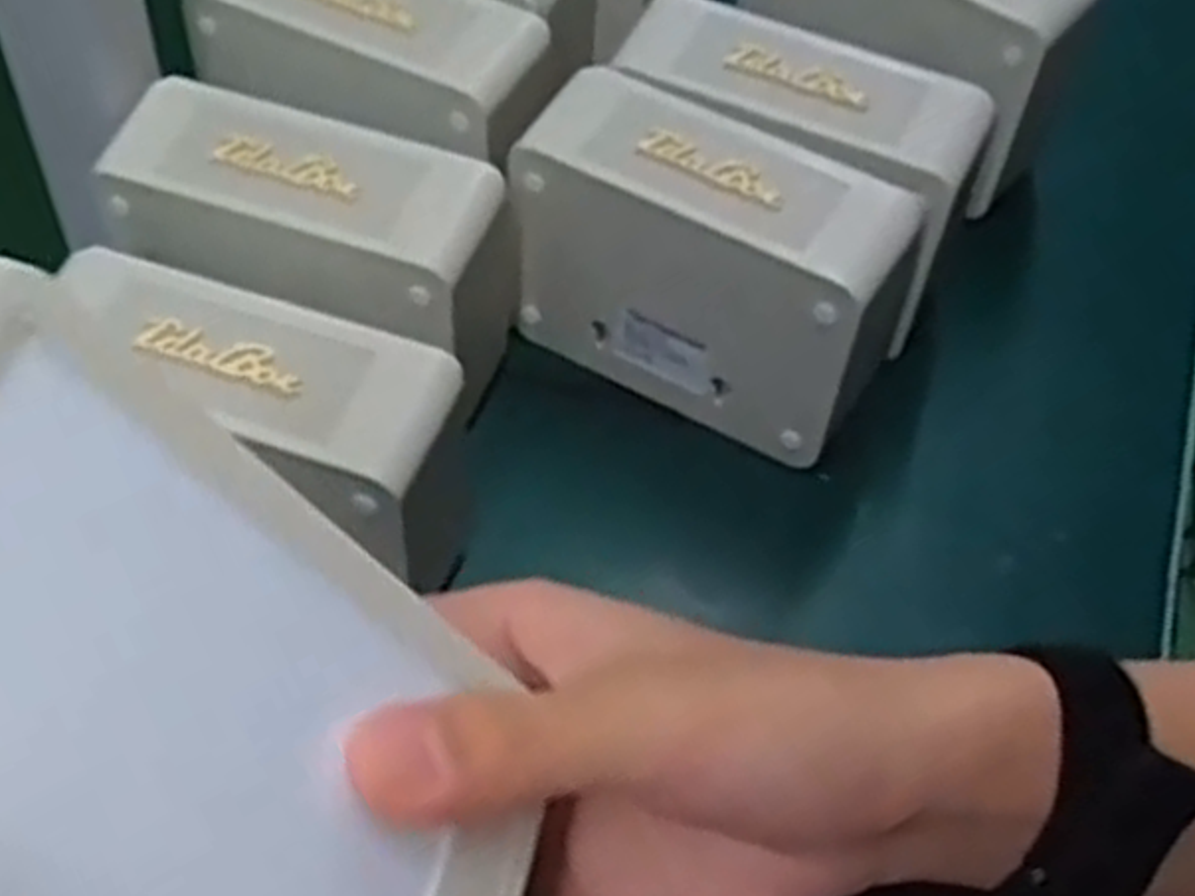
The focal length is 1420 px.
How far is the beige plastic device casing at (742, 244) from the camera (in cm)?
52.5
